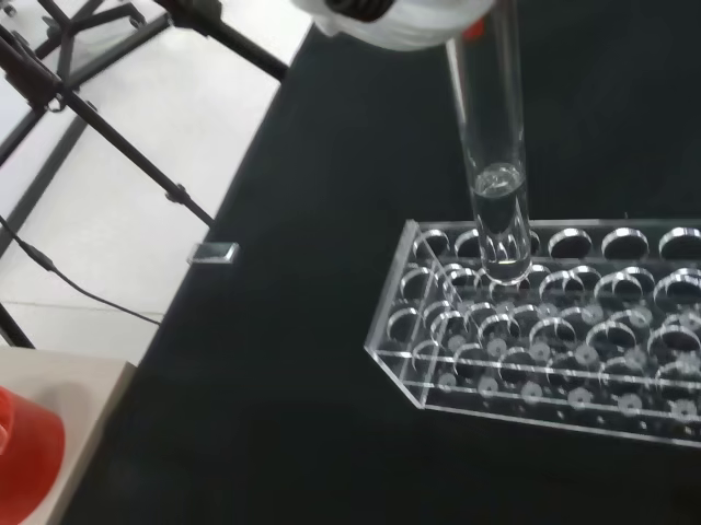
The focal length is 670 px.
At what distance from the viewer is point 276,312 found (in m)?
0.47

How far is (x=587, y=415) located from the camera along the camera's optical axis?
1.113 ft

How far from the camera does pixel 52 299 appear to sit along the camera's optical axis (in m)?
1.93

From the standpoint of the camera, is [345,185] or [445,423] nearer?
[445,423]

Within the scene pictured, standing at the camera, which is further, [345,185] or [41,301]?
[41,301]

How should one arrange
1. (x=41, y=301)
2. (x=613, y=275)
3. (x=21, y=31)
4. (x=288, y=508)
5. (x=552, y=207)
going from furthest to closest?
(x=21, y=31) > (x=41, y=301) > (x=552, y=207) > (x=288, y=508) > (x=613, y=275)

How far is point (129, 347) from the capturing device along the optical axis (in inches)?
65.96

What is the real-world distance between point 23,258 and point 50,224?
134mm

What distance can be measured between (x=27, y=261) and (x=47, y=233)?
106 mm

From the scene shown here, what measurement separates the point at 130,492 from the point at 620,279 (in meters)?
0.33

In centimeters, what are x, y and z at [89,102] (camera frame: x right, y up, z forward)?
(-96.7, 59.2, 246.8)

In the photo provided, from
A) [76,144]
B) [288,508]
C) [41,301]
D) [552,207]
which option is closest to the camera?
[288,508]

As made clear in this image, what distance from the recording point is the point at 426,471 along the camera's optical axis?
1.180ft

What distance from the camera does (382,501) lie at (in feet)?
1.18

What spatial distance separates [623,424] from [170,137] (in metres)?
1.99

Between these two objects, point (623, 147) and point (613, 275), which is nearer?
point (613, 275)

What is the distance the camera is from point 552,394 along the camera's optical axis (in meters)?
0.35

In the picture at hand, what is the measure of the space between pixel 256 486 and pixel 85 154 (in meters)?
2.13

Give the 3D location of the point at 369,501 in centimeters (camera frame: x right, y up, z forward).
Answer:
(0.9, -12.9, 36.4)

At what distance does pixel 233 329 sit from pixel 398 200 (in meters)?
0.15

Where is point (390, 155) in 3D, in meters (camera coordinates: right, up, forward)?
(0.028, 0.083, 0.515)

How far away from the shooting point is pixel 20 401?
0.49 metres

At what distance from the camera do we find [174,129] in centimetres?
213.7
